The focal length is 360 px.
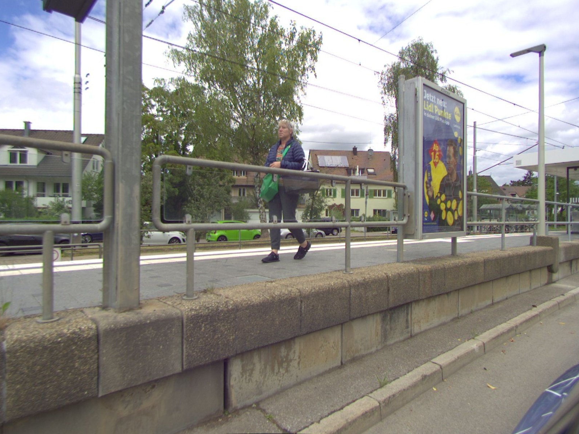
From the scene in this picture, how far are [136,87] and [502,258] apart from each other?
5525 millimetres

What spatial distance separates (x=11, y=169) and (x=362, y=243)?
38822mm

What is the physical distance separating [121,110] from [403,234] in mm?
3402

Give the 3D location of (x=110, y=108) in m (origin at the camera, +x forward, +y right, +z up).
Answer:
(2.05, -1.06, 0.62)

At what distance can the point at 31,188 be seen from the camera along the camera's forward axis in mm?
33337

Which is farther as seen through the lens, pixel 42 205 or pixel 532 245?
pixel 42 205

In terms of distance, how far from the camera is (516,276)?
20.5ft

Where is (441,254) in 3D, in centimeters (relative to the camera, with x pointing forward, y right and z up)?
(509, 209, -50)

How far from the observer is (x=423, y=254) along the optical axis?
5.09 m

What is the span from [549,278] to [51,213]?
114ft

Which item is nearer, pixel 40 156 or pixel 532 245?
pixel 532 245

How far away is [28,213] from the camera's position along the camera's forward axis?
104ft

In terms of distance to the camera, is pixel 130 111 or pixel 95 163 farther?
pixel 95 163

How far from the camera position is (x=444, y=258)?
476 cm

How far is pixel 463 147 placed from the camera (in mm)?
5041

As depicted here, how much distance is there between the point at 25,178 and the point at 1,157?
11.2 ft

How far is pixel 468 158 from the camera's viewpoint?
5.21 m

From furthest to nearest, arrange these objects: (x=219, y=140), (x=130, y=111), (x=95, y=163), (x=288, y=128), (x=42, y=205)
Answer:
(x=95, y=163) → (x=42, y=205) → (x=219, y=140) → (x=288, y=128) → (x=130, y=111)

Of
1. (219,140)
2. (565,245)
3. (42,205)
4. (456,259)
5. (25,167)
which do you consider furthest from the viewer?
(25,167)

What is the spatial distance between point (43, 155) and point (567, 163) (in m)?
41.3

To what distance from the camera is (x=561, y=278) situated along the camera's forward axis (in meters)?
7.93

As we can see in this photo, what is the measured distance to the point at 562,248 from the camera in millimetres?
7665

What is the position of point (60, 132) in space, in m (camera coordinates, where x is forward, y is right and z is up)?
(39.39, -26.01, 9.26)
